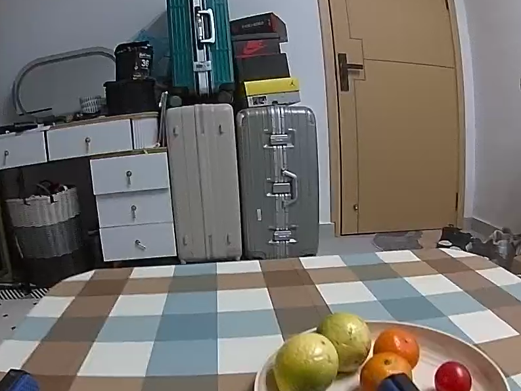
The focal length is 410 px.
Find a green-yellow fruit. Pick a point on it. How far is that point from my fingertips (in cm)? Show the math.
Where the fingertips would meet: pixel (207, 361), depth ≈ 13.1 cm
Green-yellow fruit: pixel (308, 361), depth ≈ 33.5 cm
Ahead = object depth - fingertip depth = 33.5 - 13.1 = 20.4 cm
Right of the fingertips ≈ 8.7 cm
Down from the fingertips ≈ 5.6 cm
Total distance = √(ahead² + right² + down²) = √(20.4² + 8.7² + 5.6²) = 22.9 cm
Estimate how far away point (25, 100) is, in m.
2.677
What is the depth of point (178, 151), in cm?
200.7
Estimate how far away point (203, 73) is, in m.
1.925
